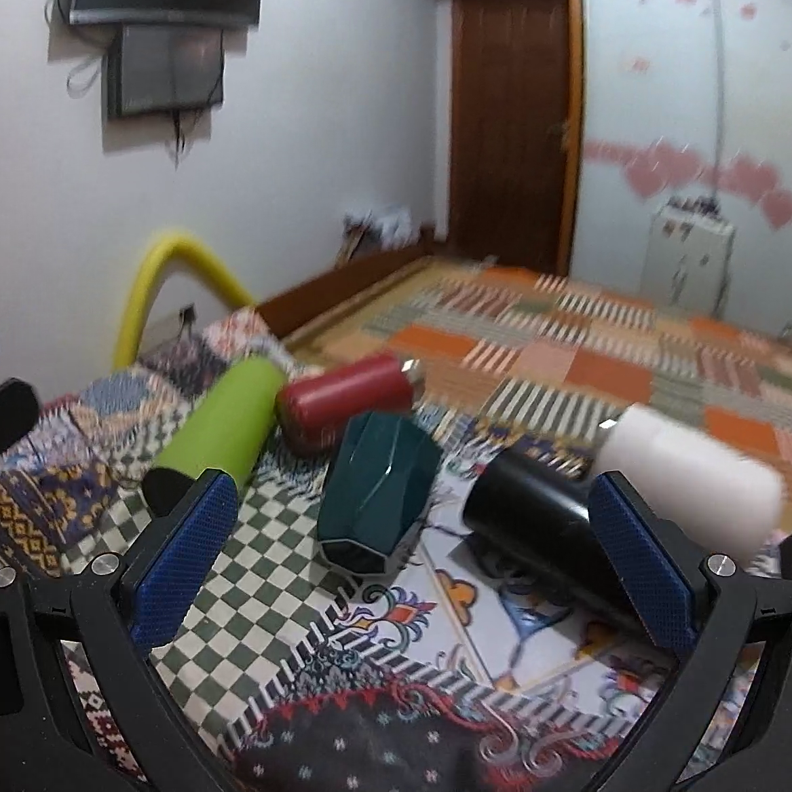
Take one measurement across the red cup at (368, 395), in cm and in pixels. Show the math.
Real size: about 13.1 cm
Edge pixels: (280, 425), (423, 378)
Size in pixels = sqrt((423 - 280)^2 + (425 - 378)^2) = 151 px
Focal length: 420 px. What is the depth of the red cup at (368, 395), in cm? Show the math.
Distance from the camera = focal length * real size / size in pixels = 420 * 13.1 / 151 = 36.4 cm
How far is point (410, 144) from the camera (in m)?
2.365
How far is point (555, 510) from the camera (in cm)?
20.8
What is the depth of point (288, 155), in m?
1.537
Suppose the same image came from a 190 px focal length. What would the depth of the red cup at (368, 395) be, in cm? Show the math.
Distance from the camera = focal length * real size / size in pixels = 190 * 13.1 / 151 = 16.5 cm
